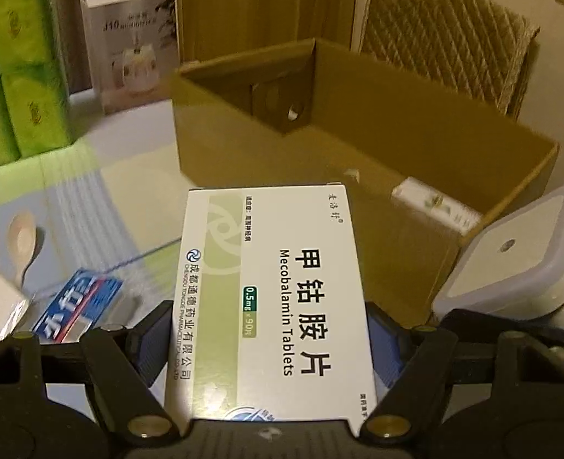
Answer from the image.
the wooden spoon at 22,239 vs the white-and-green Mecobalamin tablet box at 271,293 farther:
wooden spoon
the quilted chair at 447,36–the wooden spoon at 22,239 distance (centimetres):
83.7
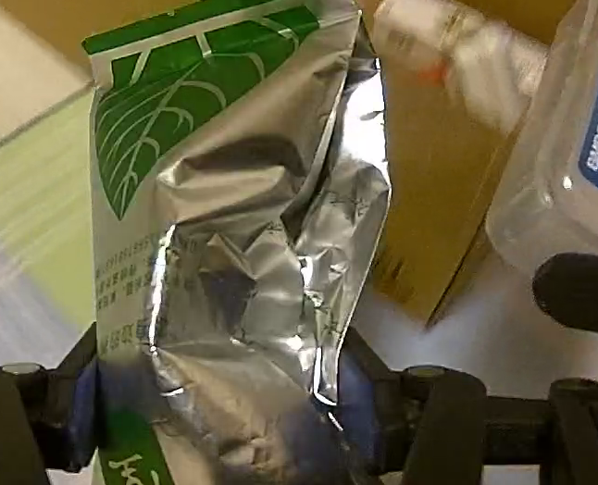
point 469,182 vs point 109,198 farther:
point 469,182
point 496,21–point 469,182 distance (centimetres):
23.6
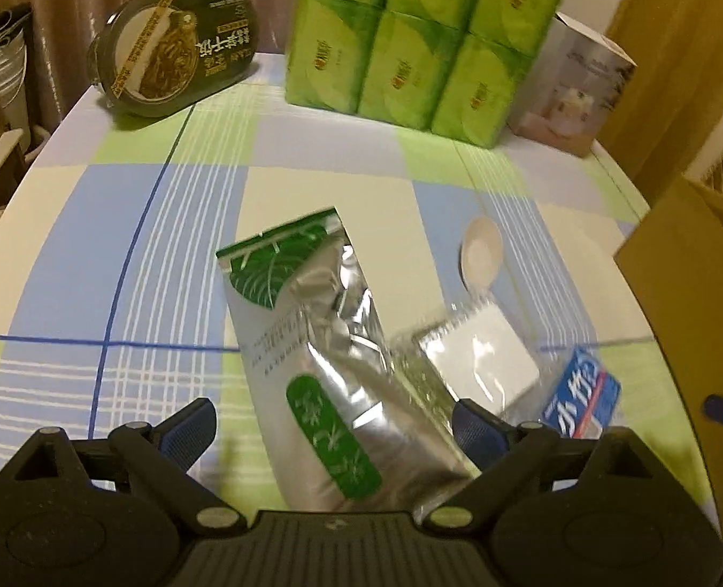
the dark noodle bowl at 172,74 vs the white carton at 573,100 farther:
white carton
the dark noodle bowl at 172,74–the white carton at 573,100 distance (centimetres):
48.5
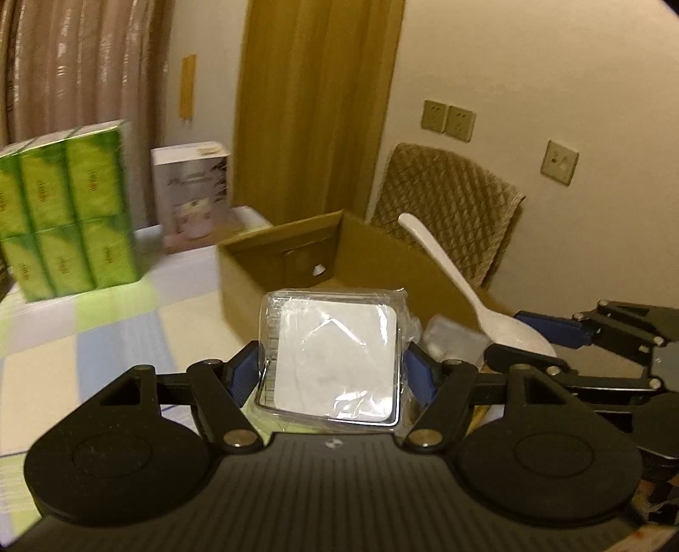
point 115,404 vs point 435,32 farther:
point 435,32
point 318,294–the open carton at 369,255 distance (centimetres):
33.0
